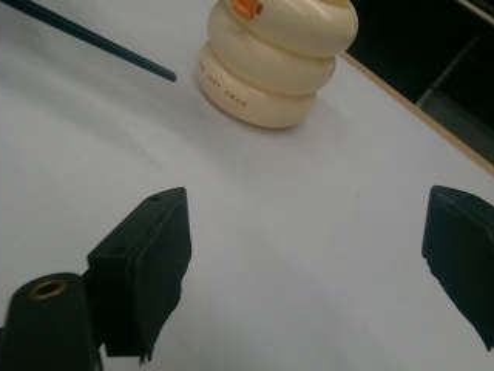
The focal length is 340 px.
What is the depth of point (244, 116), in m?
0.253
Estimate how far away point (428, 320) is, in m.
0.208
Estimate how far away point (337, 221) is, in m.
0.233
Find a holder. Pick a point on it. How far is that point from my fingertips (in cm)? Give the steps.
Where the fingertips would meet: pixel (305, 204), depth: about 11.2 cm
Holder: pixel (277, 62), depth: about 22.5 cm
Ahead = object depth - fingertip depth = 22.5 - 11.2 = 11.3 cm
Right of the fingertips: about -1.0 cm
Down from the fingertips: about -8.9 cm
Total distance = sqrt(ahead^2 + right^2 + down^2) = sqrt(11.3^2 + (-1.0)^2 + (-8.9)^2) = 14.4 cm
